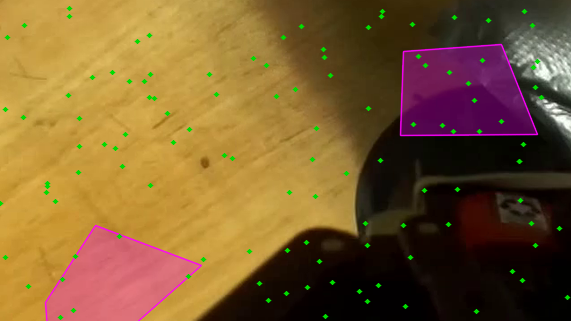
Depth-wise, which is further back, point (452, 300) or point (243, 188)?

point (243, 188)

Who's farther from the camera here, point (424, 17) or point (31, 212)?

point (31, 212)

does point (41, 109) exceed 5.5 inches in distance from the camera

yes

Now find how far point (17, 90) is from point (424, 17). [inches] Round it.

7 inches

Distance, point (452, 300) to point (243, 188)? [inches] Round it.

8 inches

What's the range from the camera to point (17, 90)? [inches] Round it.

11 inches

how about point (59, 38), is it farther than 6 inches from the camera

yes

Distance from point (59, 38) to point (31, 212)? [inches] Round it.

3 inches

